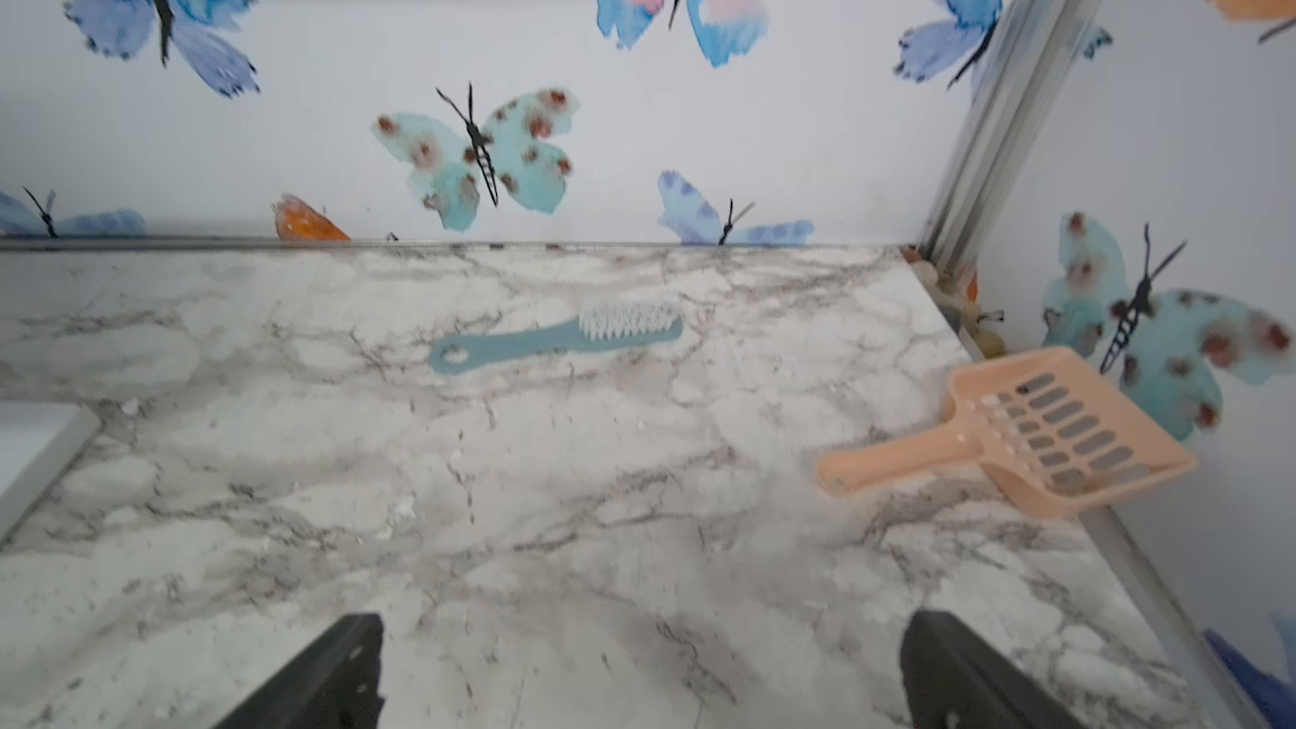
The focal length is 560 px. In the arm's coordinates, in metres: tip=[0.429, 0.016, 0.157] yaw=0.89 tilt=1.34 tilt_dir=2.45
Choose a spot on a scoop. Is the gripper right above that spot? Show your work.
Scoop: at (1053, 435)
Where the gripper would land: below the picture
Error right in the picture: about 0.244 m
Error up in the picture: about 0.173 m
Picture right, in the arm's axes = (cos(yaw), sin(yaw)) = (cos(0.89), sin(0.89)) = (0.629, 0.777)
Picture up, in the arm's axes = (-sin(yaw), cos(yaw)) = (-0.777, 0.629)
Move = error right * picture right + error up * picture up = 0.244 * (0.629, 0.777) + 0.173 * (-0.777, 0.629) = (0.019, 0.298) m
New position = tip + move = (0.429, 0.016) + (0.019, 0.298) = (0.448, 0.314) m
Distance to move = sqrt(0.019^2 + 0.298^2) = 0.299 m
Lined up (within 0.02 m)? 0.299 >= 0.02, so no
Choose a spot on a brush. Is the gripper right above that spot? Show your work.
Brush: at (556, 340)
Where the gripper would land: below the picture
Error right in the picture: about -0.048 m
Error up in the picture: about 0.237 m
Picture right, in the arm's axes = (cos(yaw), sin(yaw)) = (cos(0.89), sin(0.89)) = (0.629, 0.777)
Picture up, in the arm's axes = (-sin(yaw), cos(yaw)) = (-0.777, 0.629)
Move = error right * picture right + error up * picture up = -0.048 * (0.629, 0.777) + 0.237 * (-0.777, 0.629) = (-0.214, 0.112) m
New position = tip + move = (0.429, 0.016) + (-0.214, 0.112) = (0.215, 0.128) m
Distance to move = sqrt((-0.214)^2 + 0.112^2) = 0.242 m
Lined up (within 0.02 m)? 0.242 >= 0.02, so no
